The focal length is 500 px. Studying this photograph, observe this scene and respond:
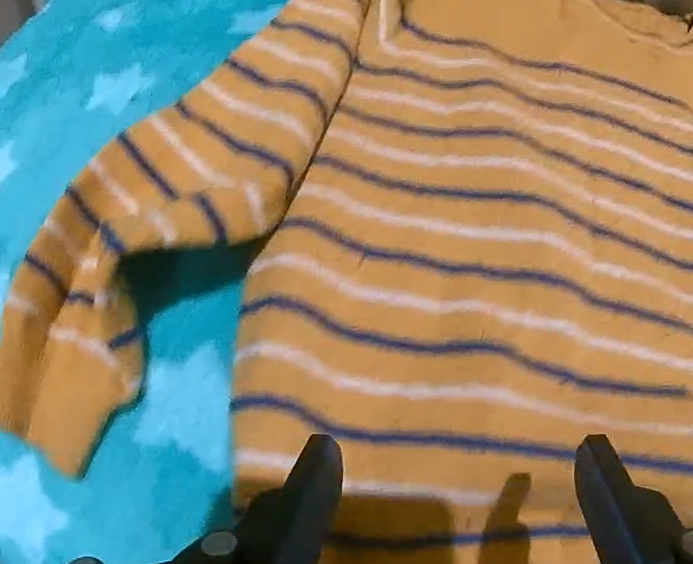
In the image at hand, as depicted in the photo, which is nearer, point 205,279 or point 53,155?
point 205,279

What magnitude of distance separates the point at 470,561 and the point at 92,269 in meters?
0.215

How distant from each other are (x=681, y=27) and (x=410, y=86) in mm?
261

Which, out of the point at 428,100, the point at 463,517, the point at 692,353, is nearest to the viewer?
the point at 463,517

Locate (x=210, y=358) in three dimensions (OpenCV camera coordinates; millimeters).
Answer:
(-61, 32, 213)

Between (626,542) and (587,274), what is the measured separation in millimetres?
161

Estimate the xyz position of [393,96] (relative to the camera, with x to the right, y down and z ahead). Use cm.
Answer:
(2.3, -10.5, 26.7)

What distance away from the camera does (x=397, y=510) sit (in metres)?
0.165

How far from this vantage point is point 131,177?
0.243 m

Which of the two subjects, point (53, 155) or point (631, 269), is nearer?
point (631, 269)

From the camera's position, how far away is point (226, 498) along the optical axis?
18.5 centimetres

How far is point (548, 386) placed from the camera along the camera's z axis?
0.179 meters

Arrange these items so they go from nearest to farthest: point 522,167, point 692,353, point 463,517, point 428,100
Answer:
point 463,517
point 692,353
point 522,167
point 428,100

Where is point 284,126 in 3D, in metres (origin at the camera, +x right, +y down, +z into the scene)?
(-0.032, -0.075, 0.234)

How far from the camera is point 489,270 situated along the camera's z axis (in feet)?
0.689

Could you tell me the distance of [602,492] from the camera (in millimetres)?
81

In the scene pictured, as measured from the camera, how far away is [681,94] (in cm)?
26.7

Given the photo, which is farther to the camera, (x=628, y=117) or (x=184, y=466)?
(x=628, y=117)

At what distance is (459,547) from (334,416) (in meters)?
0.068

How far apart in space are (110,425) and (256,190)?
0.123 meters

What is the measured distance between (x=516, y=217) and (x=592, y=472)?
0.493 ft

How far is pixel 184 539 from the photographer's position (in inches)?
6.99

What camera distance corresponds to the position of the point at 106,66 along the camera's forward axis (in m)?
0.317
